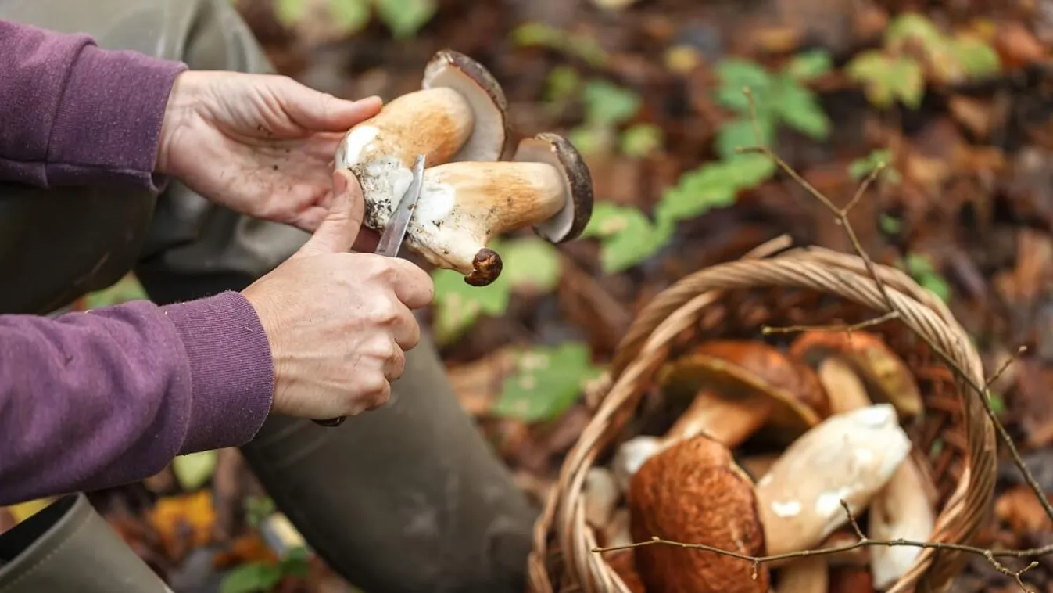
<question>Measure the width of the porcini mushroom at <486, 204> from the image. Tell me briefly.</question>
<answer>Best guess: 0.070 m.</answer>
<question>Give the true size of the mushroom cap at <753, 380> along its longest axis. Tell me briefly.</question>
<answer>0.118 m.</answer>
<question>Actual length of the porcini mushroom at <486, 204>, please. Tell me briefly.</question>
<answer>I'd guess 0.139 m.</answer>
<question>Measure how far the mushroom cap at <753, 380> and the ribbed cuff at <223, 370> are from each other. Tell me briefly.</question>
<answer>About 0.422 m apart.</answer>
<question>In terms of depth, which comes first from the camera: the porcini mushroom at <486, 204> or the ribbed cuff at <223, 370>? Tell me briefly.</question>
<answer>It's the ribbed cuff.</answer>
